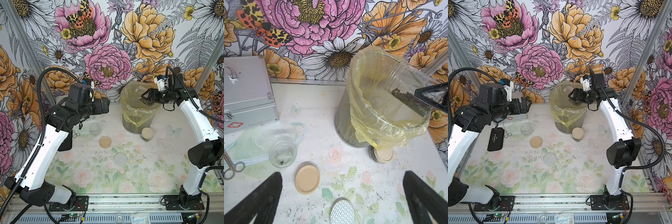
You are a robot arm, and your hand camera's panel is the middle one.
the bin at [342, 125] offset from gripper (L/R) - 0.009 metres to the left
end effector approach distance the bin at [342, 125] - 0.335 metres
